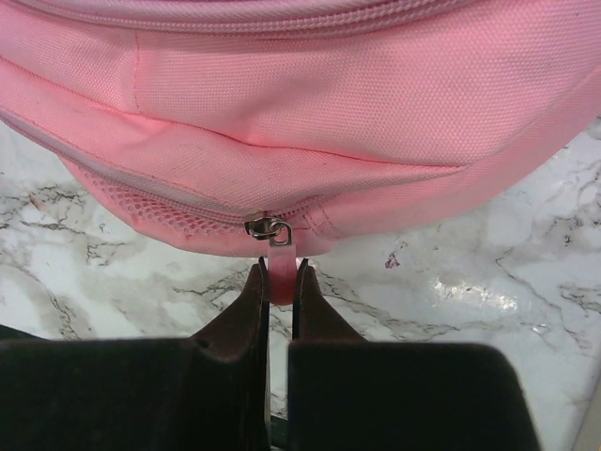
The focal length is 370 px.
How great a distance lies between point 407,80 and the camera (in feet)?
0.287

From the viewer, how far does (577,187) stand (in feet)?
0.551

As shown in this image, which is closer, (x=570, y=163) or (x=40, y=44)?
(x=40, y=44)

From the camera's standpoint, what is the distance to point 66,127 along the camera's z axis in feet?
0.383

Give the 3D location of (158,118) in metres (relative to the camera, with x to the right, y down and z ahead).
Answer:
(-0.045, -0.034, 0.114)

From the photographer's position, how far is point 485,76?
8.4 cm

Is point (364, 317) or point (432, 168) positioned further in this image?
point (364, 317)

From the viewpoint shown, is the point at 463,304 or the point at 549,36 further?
the point at 463,304

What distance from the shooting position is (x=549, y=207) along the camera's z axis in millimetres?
171

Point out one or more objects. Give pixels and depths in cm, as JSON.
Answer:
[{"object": "bag", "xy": [310, 93], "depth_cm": 9.6}]

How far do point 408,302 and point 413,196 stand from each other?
90mm

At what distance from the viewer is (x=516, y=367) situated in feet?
0.607

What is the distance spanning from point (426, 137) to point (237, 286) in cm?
14.7

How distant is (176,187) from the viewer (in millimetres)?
115

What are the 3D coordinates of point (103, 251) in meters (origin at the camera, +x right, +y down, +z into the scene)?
(-0.122, 0.015, 0.224)

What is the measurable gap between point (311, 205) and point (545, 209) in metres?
0.124

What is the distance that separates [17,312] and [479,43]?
301mm

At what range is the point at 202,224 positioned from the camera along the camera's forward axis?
0.424 feet
